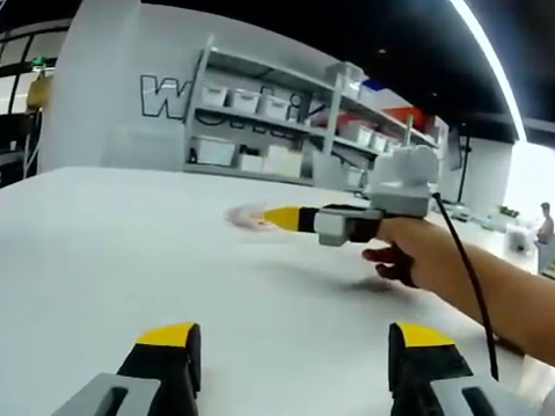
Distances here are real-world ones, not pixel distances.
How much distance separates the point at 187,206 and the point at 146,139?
2.961ft

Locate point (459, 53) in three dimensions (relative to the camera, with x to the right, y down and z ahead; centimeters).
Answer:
(254.0, -227.9, 225.5)

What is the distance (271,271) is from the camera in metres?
0.268

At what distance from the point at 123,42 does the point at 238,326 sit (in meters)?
3.067

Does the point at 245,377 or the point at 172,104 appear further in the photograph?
the point at 172,104

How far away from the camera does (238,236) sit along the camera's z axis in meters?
0.362

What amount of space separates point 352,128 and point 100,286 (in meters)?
3.533

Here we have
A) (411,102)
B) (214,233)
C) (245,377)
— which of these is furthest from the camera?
(411,102)

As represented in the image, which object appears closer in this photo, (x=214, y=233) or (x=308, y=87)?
(x=214, y=233)

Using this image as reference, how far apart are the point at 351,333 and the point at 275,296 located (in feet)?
0.259

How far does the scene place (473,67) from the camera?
7.829ft

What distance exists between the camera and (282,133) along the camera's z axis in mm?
3191

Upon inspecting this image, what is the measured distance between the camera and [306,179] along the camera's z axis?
9.090 ft

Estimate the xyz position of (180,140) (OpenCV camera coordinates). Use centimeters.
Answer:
(-53.4, -36.9, 123.5)

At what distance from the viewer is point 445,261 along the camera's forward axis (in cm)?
18.8

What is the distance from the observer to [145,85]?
217.5cm

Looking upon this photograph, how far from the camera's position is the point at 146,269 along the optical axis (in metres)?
0.216

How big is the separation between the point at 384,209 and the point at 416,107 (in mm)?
5513

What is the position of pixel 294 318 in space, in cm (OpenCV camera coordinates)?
(1.4, 9.1, 18.9)

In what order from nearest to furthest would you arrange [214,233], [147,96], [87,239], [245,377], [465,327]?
[245,377]
[465,327]
[87,239]
[214,233]
[147,96]

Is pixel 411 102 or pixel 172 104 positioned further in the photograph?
pixel 411 102

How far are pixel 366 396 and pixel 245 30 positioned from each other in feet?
11.240

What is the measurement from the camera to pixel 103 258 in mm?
211
